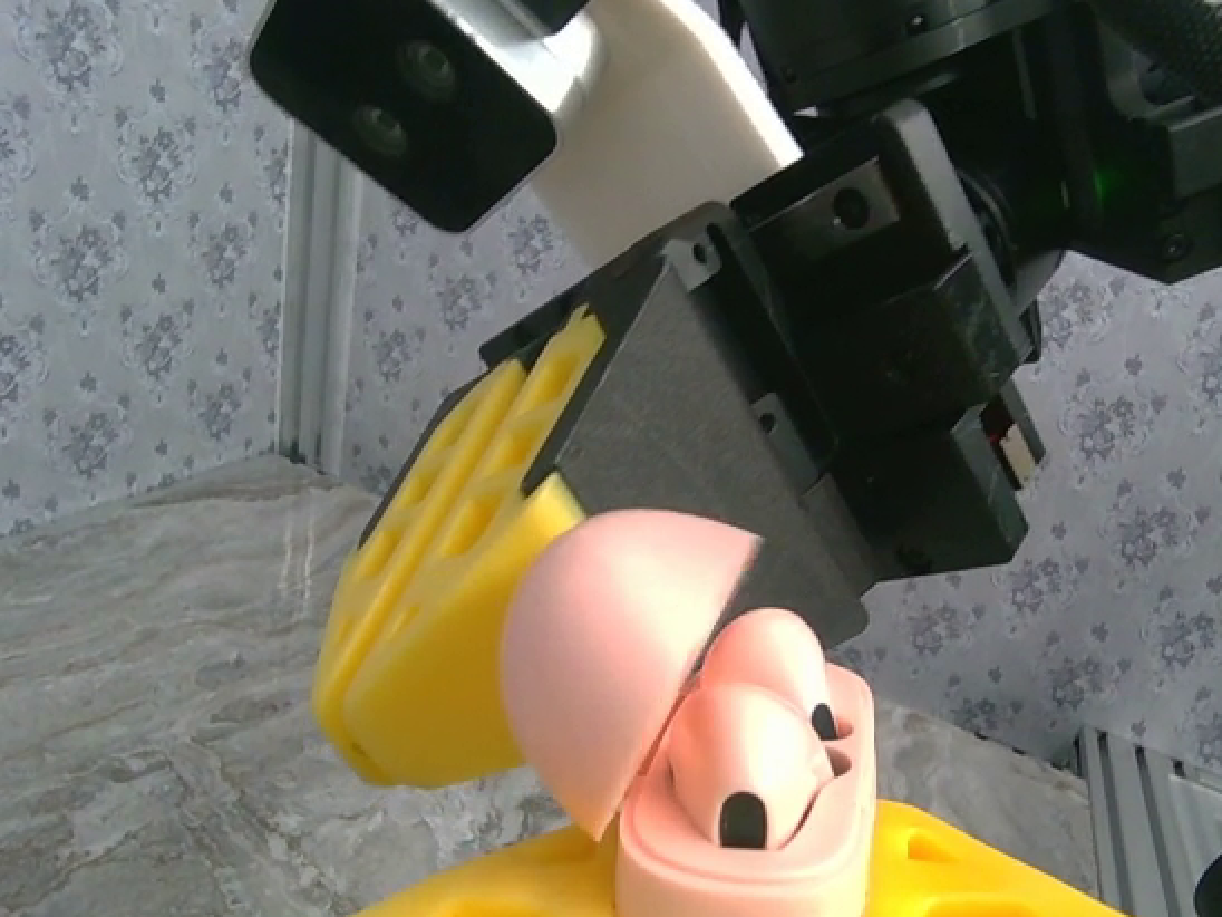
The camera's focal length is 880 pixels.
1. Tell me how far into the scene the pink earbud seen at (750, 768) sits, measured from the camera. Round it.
6 cm
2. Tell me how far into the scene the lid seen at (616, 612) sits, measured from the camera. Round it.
7 cm
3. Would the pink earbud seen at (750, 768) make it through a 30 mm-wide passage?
Yep
